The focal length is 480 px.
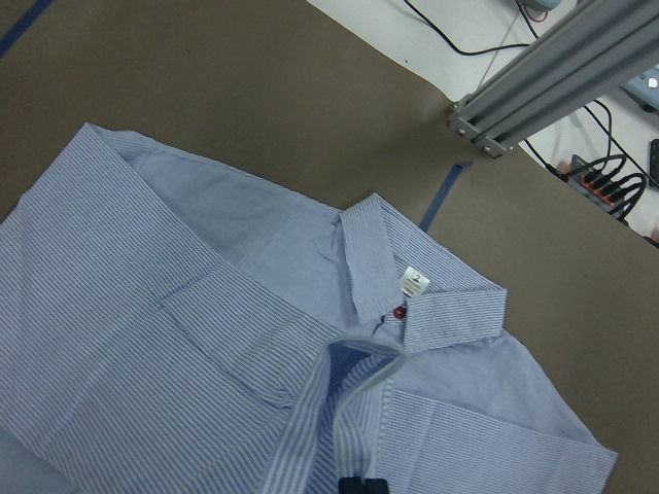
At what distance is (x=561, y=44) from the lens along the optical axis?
1.179 ft

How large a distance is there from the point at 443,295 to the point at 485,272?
59mm

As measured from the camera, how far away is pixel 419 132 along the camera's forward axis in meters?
0.492

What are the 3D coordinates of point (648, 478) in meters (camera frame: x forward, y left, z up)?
(0.518, -0.347, -0.249)

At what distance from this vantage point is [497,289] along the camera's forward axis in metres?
0.492

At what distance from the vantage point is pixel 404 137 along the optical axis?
0.487 m

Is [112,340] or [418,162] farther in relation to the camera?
[418,162]

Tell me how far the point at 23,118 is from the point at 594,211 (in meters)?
0.577

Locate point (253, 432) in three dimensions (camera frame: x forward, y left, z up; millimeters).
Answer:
(407, 65, -156)

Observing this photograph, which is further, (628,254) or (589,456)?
(628,254)

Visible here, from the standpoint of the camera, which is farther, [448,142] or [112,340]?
[448,142]

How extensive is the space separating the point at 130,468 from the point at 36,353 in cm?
11.6

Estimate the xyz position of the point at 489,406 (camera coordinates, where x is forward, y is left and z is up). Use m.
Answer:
(0.474, -0.158, -0.155)

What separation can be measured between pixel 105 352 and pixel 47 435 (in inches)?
2.86

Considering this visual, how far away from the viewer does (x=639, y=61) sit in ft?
1.131

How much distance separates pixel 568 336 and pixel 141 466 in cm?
43.4

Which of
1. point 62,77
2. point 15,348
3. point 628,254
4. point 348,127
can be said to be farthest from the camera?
point 628,254

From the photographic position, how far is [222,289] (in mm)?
417

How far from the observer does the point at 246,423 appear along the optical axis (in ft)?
1.334

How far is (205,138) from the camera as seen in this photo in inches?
16.97

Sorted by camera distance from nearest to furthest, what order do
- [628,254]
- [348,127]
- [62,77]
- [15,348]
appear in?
[15,348], [62,77], [348,127], [628,254]

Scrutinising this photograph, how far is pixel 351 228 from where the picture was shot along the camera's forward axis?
0.452 metres

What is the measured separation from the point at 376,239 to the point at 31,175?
0.300 m
